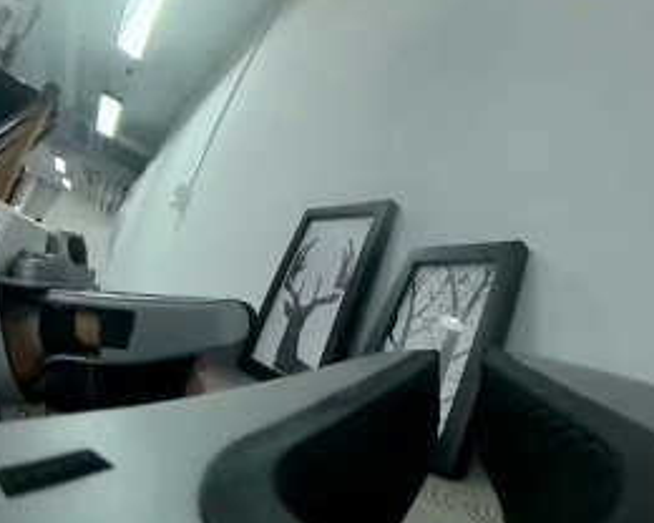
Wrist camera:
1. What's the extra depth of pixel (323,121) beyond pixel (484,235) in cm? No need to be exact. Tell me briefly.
Relative to pixel (484,235), pixel (323,121) is further back by 35 cm.
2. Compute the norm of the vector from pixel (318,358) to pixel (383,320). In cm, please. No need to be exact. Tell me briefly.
A straight line from pixel (318,358) to pixel (383,320) would be 8 cm long.
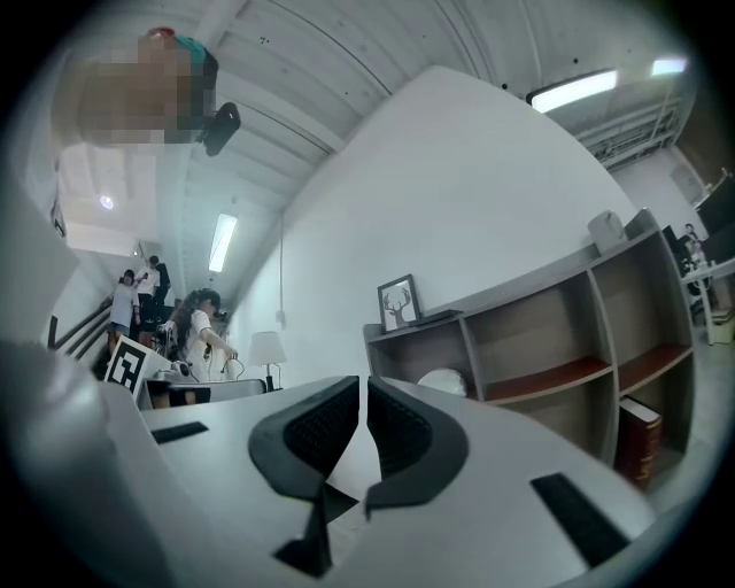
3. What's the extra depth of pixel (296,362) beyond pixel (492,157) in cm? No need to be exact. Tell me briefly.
Relative to pixel (492,157), pixel (296,362) is further back by 70 cm.
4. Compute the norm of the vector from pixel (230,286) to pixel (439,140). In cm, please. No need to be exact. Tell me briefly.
A straight line from pixel (230,286) to pixel (439,140) would be 433 cm long.
